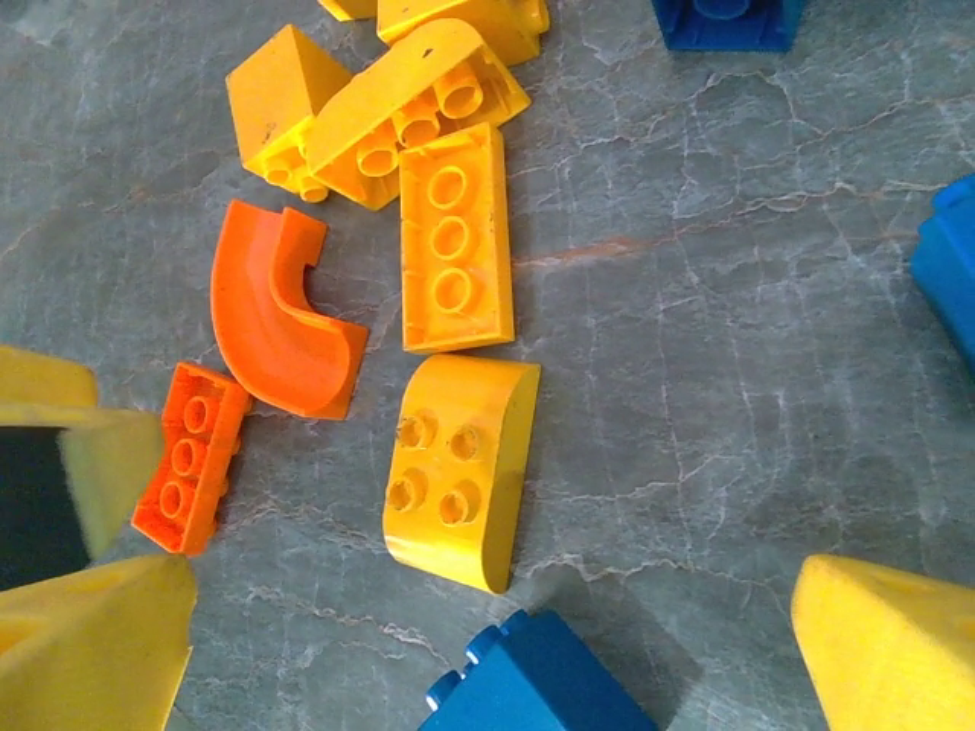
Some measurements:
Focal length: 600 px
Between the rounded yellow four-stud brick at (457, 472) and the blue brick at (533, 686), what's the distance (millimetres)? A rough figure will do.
Around 52 millimeters

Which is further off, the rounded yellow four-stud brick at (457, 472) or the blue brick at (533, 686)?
The rounded yellow four-stud brick

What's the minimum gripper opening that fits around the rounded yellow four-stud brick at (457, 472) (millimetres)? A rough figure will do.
Around 36 millimeters

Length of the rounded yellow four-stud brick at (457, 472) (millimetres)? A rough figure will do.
Around 59 millimeters

